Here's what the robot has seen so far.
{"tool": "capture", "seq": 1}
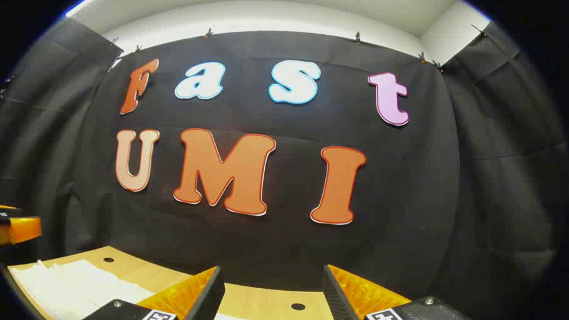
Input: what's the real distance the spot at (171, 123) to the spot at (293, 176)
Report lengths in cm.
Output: about 51.8 cm
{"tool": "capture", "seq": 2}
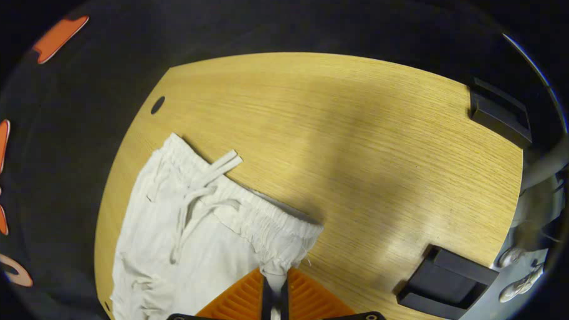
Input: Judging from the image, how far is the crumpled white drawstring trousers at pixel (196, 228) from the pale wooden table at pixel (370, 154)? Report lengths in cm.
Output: about 19.6 cm
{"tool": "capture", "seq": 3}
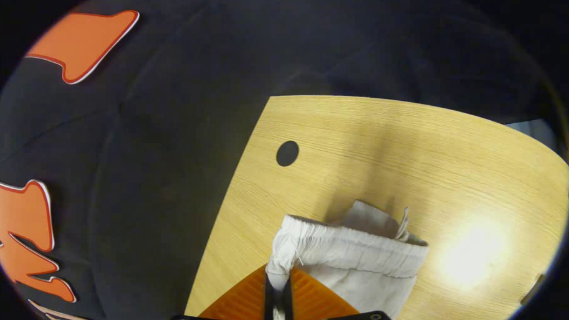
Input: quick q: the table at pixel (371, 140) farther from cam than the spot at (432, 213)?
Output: yep
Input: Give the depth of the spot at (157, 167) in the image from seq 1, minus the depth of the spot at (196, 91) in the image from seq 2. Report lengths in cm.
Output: 31.9 cm
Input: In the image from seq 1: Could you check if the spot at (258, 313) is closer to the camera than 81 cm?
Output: yep
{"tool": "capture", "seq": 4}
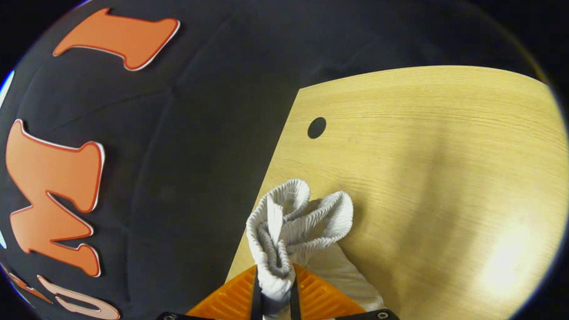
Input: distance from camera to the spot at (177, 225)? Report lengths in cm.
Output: about 38.4 cm
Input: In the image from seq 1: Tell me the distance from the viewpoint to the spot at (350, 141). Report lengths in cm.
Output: about 69.8 cm
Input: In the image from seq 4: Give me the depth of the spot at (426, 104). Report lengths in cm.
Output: about 23.8 cm
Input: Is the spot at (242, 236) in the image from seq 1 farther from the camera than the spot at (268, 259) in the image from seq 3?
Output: yep
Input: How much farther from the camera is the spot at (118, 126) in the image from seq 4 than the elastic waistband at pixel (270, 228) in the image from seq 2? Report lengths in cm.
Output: 11.0 cm
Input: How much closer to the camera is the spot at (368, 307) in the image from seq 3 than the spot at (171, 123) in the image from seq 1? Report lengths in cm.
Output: 52.3 cm
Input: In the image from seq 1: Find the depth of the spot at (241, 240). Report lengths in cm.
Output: about 64.8 cm
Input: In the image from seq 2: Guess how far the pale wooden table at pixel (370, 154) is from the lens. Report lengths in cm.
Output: about 16.2 cm
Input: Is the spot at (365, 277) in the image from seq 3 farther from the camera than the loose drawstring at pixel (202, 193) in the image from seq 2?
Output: nope
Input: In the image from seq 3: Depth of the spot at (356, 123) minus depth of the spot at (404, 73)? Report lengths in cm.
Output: about -17.4 cm
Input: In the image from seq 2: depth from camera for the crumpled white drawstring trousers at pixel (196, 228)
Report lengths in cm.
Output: about 19.1 cm
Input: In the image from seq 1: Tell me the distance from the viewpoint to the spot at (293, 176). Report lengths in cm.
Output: about 67.3 cm
